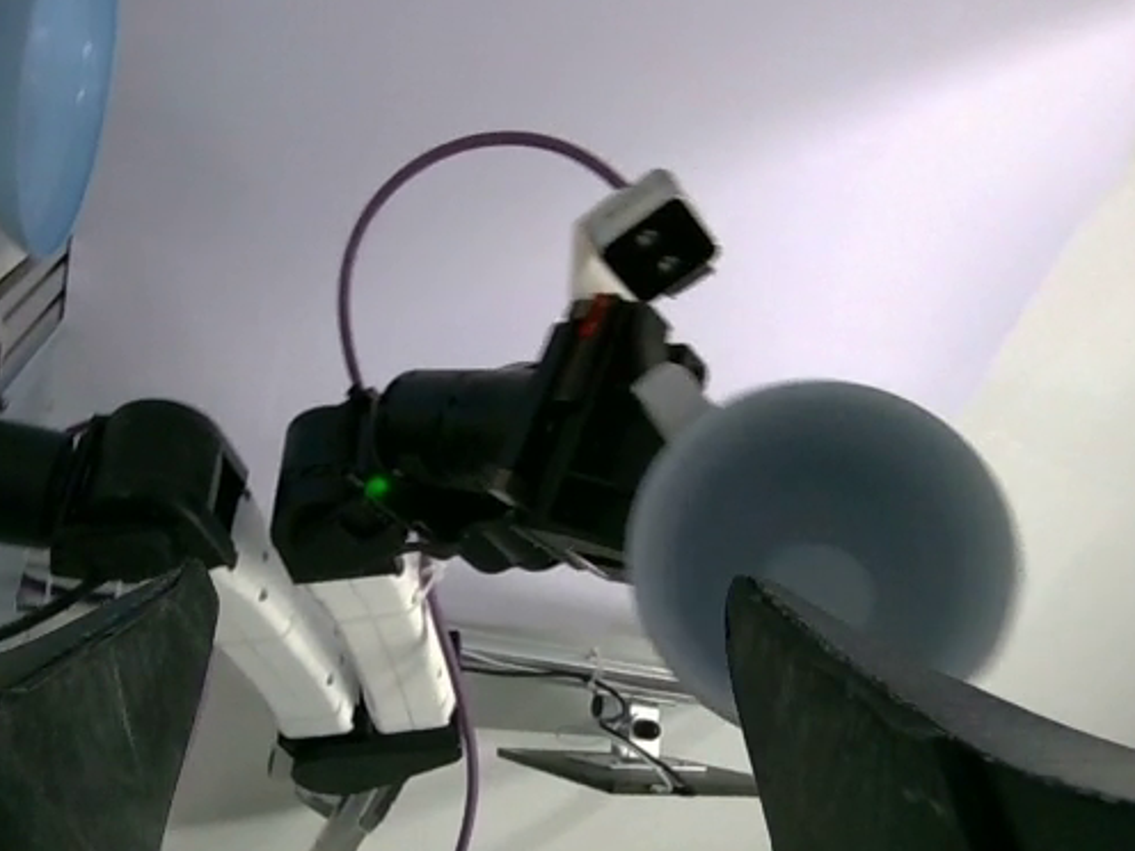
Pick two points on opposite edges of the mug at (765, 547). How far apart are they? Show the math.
True span ≈ 8.9 cm
Endpoints: (631, 568), (1009, 510)
Span in pixels = √((1009 − 631)² + (568 − 510)²) = 382 px
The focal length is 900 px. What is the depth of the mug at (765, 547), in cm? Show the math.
Depth = focal length × true span ÷ span in pixels = 900 × 8.9 ÷ 382 = 21.0 cm
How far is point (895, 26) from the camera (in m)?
0.701
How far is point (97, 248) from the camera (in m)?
0.681
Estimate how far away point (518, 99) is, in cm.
67.9
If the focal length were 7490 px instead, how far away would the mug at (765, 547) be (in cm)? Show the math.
Depth = focal length × true span ÷ span in pixels = 7490 × 8.9 ÷ 382 = 174.5 cm
